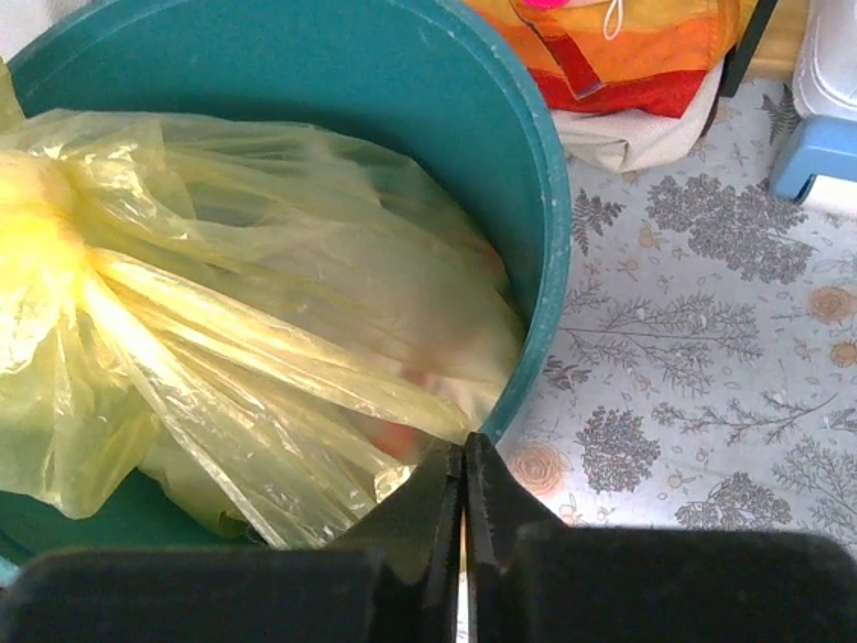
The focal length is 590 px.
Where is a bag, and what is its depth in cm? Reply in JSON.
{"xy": [227, 307], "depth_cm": 14.3}
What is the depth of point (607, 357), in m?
0.443
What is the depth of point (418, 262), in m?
0.269
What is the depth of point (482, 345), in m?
0.282
